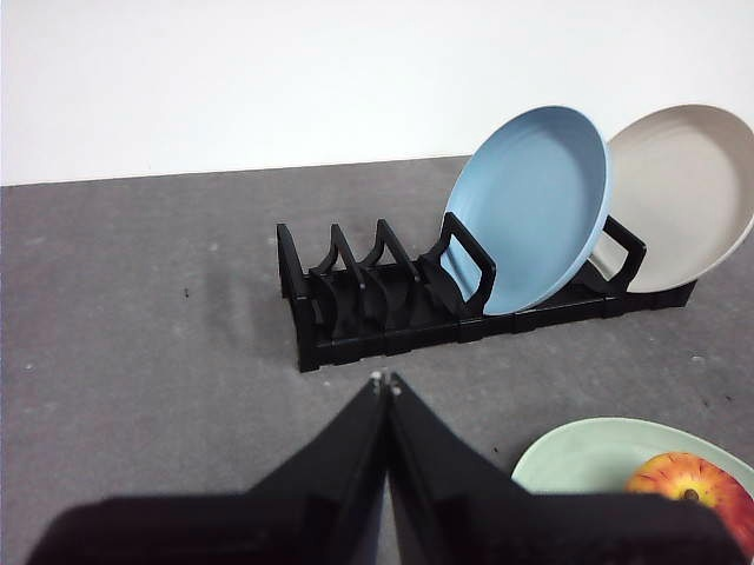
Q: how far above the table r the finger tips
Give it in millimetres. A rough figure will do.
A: 230
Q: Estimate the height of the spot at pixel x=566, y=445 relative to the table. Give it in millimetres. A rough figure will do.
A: 15
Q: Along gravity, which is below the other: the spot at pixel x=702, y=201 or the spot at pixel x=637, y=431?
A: spot at pixel x=637, y=431
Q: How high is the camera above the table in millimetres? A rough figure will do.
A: 330
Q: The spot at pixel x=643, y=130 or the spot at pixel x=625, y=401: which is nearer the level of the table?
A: spot at pixel x=625, y=401
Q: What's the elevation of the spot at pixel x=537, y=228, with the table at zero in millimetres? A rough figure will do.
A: 87
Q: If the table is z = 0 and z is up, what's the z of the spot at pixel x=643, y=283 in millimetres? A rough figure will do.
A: 35
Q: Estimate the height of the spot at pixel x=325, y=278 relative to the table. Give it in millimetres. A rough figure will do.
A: 26
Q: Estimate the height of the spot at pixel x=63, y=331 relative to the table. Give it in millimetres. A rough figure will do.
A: 0
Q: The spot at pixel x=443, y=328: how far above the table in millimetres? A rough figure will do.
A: 17
